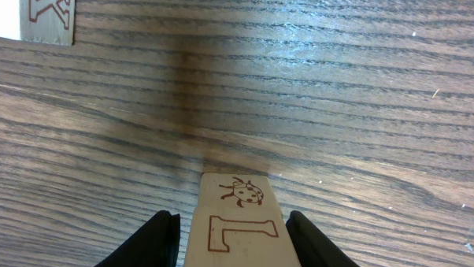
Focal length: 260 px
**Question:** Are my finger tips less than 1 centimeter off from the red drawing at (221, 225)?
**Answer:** no

